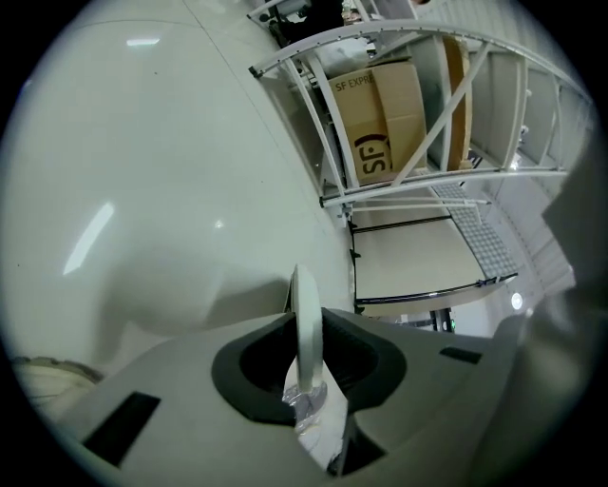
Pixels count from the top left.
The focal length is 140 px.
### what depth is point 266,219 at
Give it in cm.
It's 28.2 cm away.

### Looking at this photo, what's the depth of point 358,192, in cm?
It's roughly 59.8 cm from the lens.

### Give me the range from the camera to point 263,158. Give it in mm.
It's roughly 293 mm from the lens.

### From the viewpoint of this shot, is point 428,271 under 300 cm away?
yes

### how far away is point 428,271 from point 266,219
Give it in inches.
58.9 in

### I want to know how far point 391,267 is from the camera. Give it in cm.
127.3 cm from the camera.

